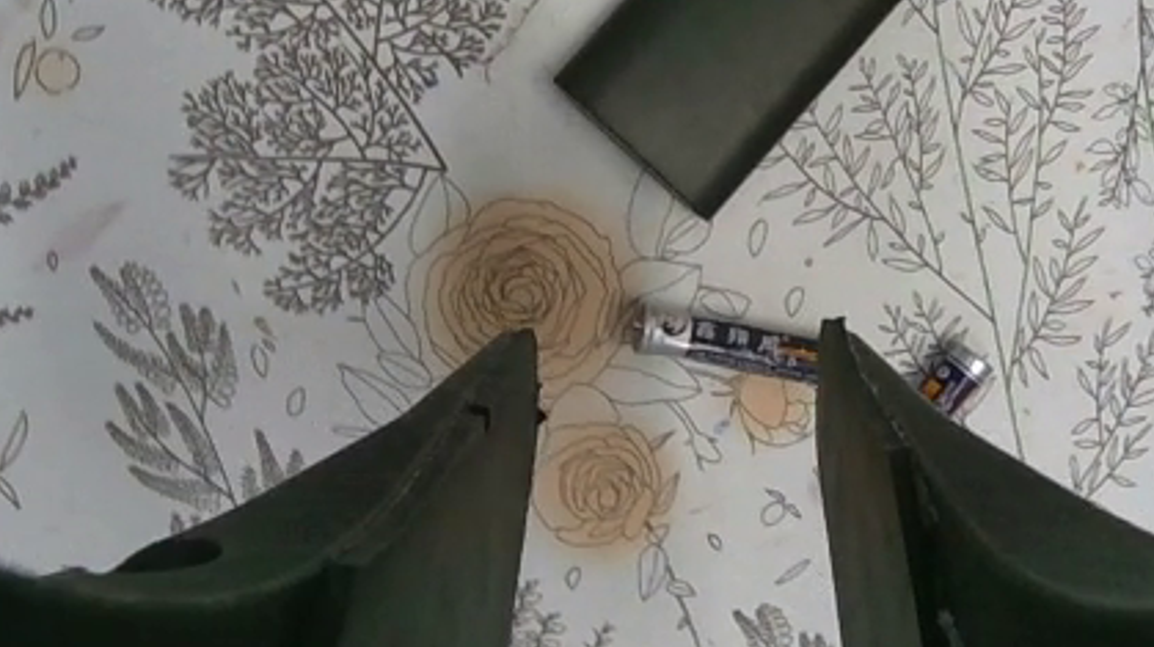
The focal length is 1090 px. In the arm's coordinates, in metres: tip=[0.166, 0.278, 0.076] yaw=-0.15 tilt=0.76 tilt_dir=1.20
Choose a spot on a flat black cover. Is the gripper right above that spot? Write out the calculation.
Flat black cover: pixel (733, 28)
Spot straight below the gripper: (615, 270)
Gap right in the picture ≈ 0.021 m
Gap up in the picture ≈ 0.046 m
Picture right, in the arm's axes = (cos(yaw), sin(yaw)) = (cos(-0.15), sin(-0.15)) = (0.989, -0.149)
Picture up, in the arm's axes = (-sin(yaw), cos(yaw)) = (0.149, 0.989)
Move = gap right × picture right + gap up × picture up = 0.021 × (0.989, -0.149) + 0.046 × (0.149, 0.989) = (0.028, 0.042) m
Target = tip + move = (0.166, 0.278) + (0.028, 0.042) = (0.194, 0.320) m
Length of the move = √(0.028² + 0.042²) = 0.050 m
Lined up (within 0.02 m)? 0.050 ≥ 0.02, so no
